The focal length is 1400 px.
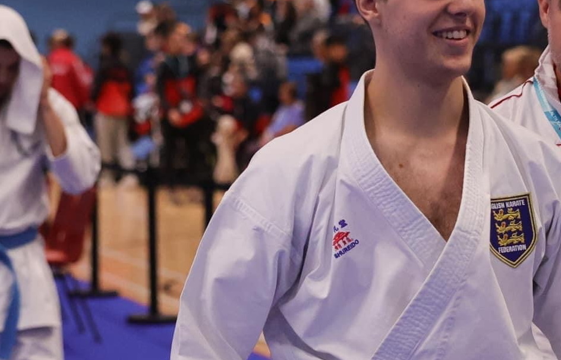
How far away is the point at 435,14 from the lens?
6.40 ft

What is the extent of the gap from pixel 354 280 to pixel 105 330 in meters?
6.61

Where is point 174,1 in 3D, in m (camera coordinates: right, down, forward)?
(-1.74, -2.92, 23.02)

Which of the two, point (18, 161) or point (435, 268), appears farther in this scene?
point (18, 161)

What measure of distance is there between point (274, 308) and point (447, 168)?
0.32 metres

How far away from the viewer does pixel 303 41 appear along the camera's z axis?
15686mm

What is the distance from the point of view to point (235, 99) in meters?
15.0

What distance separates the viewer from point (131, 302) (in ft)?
30.7

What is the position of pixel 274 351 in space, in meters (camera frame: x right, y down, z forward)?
(-0.01, 0.26, 2.08)

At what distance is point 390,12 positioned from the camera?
6.52 ft

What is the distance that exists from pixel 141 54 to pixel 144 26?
177cm

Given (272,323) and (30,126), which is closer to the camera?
(272,323)

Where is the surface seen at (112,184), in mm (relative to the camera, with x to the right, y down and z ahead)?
(-2120, 59, 17628)

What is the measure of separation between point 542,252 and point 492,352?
0.67ft

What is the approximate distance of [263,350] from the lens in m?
7.81

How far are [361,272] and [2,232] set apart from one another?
2.60 meters

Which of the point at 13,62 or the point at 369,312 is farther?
the point at 13,62

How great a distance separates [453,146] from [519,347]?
0.31 meters

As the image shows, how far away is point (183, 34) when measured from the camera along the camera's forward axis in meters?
16.6

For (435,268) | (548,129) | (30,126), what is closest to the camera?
(435,268)

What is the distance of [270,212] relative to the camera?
6.46 feet

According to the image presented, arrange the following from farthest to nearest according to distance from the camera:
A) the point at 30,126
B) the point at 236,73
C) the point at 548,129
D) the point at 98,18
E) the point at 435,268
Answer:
the point at 98,18 → the point at 236,73 → the point at 30,126 → the point at 548,129 → the point at 435,268

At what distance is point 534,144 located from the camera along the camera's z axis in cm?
209
